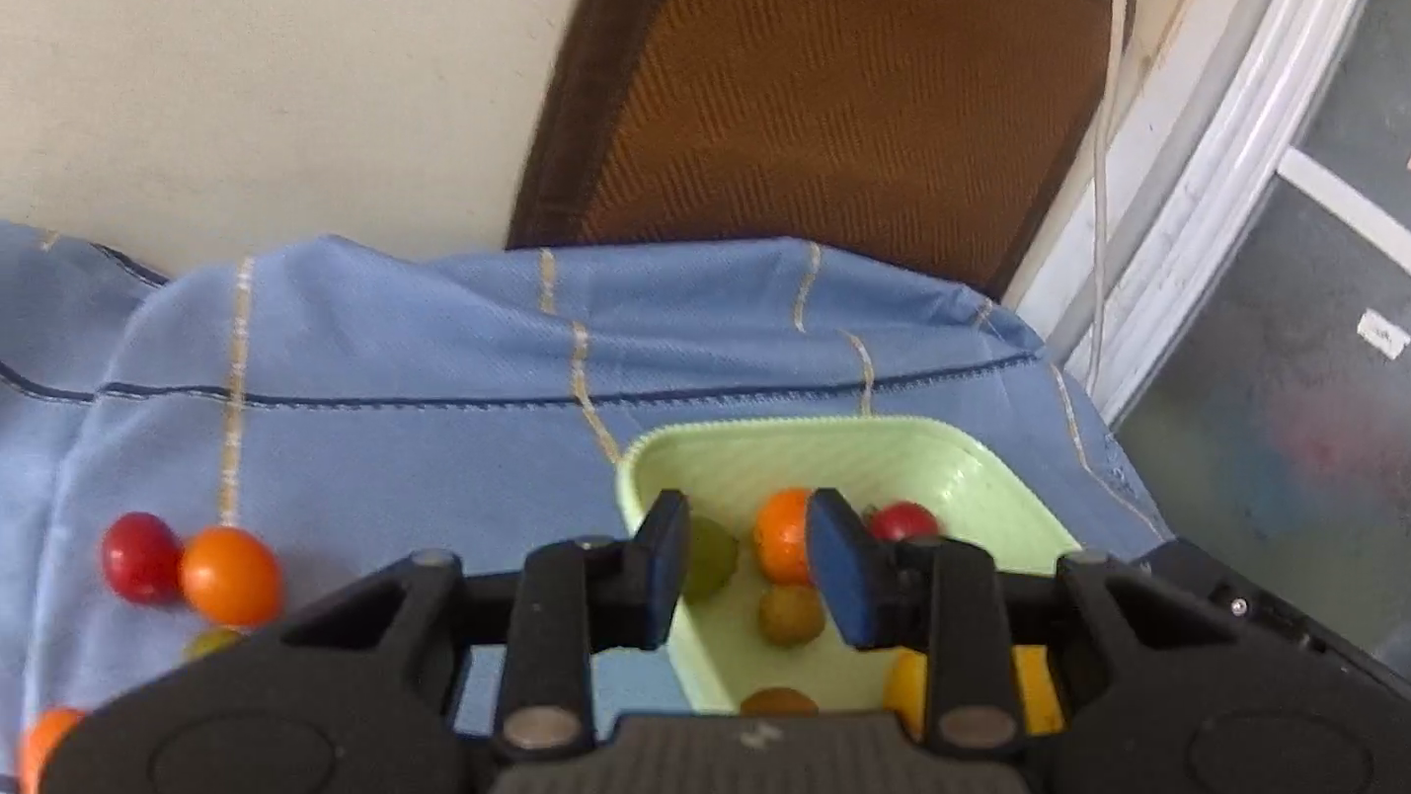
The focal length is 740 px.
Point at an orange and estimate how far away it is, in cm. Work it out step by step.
Pixel: (781, 519)
Edges: (780, 491), (783, 584)
Span in the image = sqrt((783 - 780)^2 + (584 - 491)^2) = 93 px
Actual span ≈ 3.3 cm
Depth = focal length * actual span / span in the image = 740 * 3.3 / 93 = 26.3 cm
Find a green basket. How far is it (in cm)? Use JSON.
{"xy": [880, 461], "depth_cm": 29.3}
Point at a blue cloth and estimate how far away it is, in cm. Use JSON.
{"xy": [414, 399], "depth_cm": 27.7}
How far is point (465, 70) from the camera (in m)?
0.297
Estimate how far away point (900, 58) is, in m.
0.371
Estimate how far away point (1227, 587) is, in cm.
18.8
